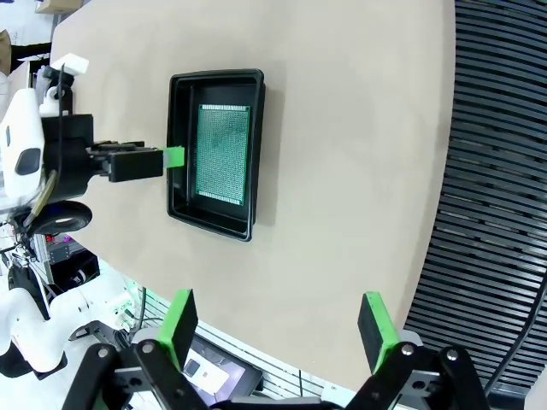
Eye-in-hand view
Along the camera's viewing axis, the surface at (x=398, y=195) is 27.6 cm out.
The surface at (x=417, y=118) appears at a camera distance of 25.0 cm.
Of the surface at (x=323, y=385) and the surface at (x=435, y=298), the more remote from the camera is the surface at (x=323, y=385).
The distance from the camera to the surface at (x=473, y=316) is 23.7 cm.
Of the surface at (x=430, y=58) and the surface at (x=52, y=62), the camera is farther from the surface at (x=52, y=62).
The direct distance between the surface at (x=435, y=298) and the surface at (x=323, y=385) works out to 40.0 cm.
